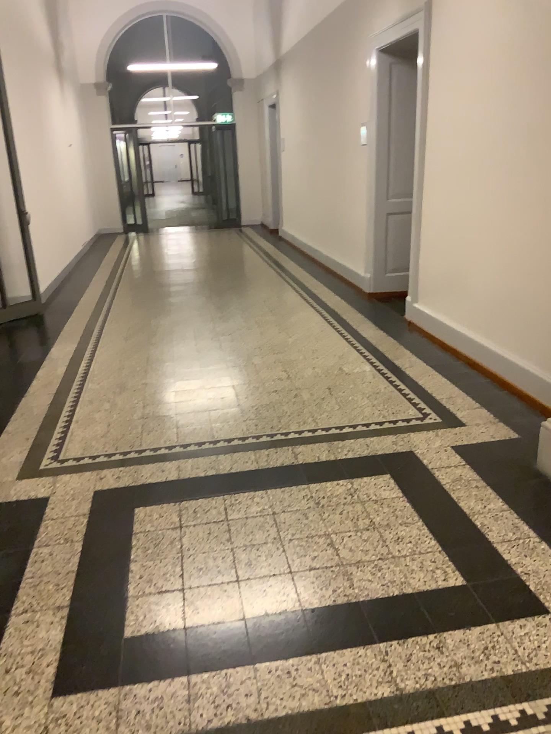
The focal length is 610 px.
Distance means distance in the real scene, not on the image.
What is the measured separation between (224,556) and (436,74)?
3.80m

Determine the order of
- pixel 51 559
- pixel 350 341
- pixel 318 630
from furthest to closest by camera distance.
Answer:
1. pixel 350 341
2. pixel 51 559
3. pixel 318 630

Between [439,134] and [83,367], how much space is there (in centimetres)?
317

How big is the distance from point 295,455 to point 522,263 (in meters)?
1.80

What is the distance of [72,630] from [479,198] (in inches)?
139

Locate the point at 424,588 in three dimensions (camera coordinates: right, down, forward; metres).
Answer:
(0.53, 0.81, 2.17)

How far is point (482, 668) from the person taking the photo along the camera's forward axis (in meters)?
1.83

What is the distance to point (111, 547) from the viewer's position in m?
2.46

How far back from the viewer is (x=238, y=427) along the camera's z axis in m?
3.51

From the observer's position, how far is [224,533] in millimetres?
2537

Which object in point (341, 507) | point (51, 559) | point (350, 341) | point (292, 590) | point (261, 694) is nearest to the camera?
point (261, 694)

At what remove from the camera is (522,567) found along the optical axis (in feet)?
7.32

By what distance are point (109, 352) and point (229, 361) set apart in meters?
1.03

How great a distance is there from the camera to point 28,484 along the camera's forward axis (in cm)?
299

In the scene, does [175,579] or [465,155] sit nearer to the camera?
[175,579]

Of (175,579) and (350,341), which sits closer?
(175,579)

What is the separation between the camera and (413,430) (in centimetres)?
338

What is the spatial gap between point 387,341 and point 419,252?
30.0 inches

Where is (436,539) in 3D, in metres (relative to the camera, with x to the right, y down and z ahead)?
(0.65, 0.72, 2.43)

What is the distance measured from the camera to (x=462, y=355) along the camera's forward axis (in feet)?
14.7

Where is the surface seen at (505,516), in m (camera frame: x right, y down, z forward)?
(0.96, 0.66, 2.55)

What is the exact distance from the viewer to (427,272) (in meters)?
4.88
